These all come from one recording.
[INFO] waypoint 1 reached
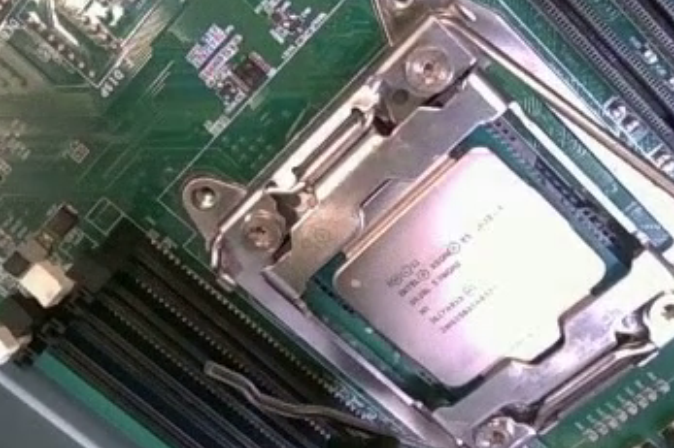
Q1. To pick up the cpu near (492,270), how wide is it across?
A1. 43 mm.

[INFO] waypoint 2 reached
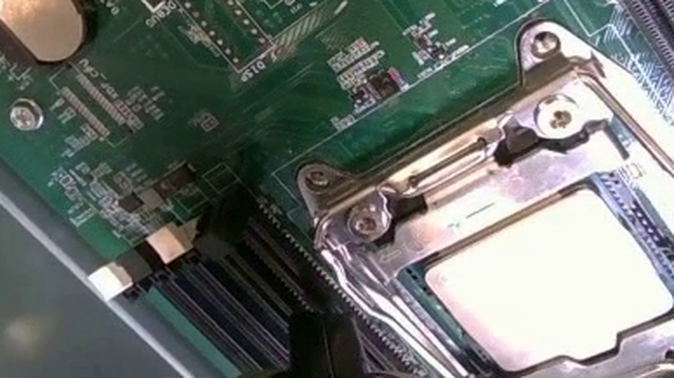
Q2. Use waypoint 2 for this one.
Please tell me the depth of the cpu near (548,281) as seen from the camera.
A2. 149 mm.

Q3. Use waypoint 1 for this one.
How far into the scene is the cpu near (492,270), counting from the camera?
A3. 152 mm.

